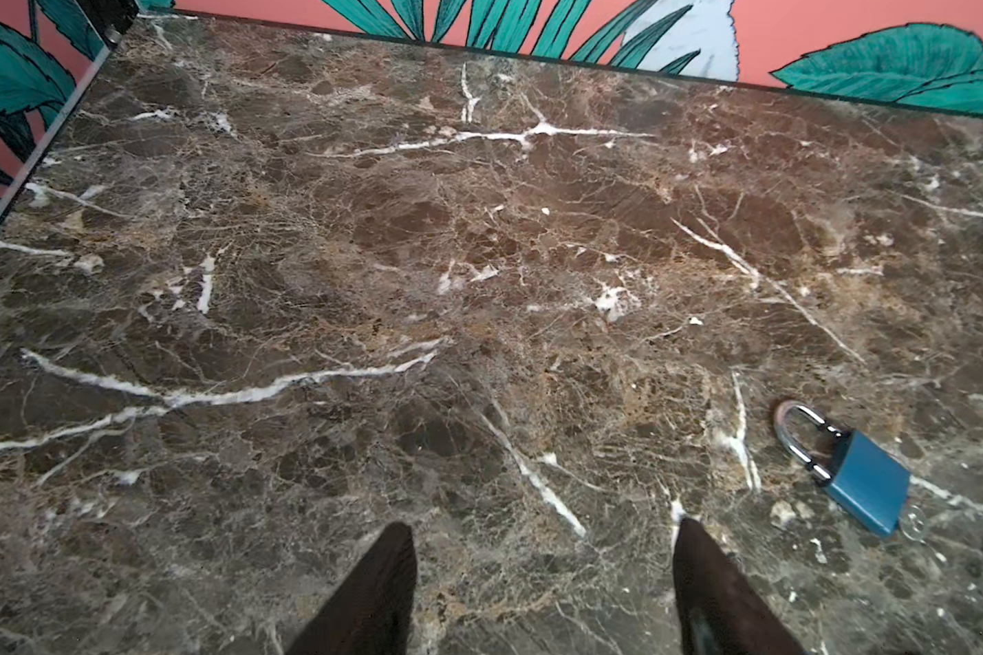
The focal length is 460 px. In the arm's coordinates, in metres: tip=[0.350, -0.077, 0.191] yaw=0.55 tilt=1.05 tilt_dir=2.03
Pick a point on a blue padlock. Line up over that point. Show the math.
Blue padlock: pixel (864, 478)
Spot straight below the gripper: (477, 580)
Error right in the picture ≈ 0.229 m
Error up in the picture ≈ 0.048 m
Picture right, in the arm's axes = (cos(yaw), sin(yaw)) = (cos(0.55), sin(0.55)) = (0.853, 0.523)
Picture up, in the arm's axes = (-sin(yaw), cos(yaw)) = (-0.523, 0.853)
Move = error right × picture right + error up × picture up = 0.229 × (0.853, 0.523) + 0.048 × (-0.523, 0.853) = (0.170, 0.161) m
New position = tip + move = (0.350, -0.077) + (0.170, 0.161) = (0.520, 0.084) m
Length of the move = √(0.170² + 0.161²) = 0.234 m
Lined up before the move (within 0.02 m)? 0.234 ≥ 0.02, so no
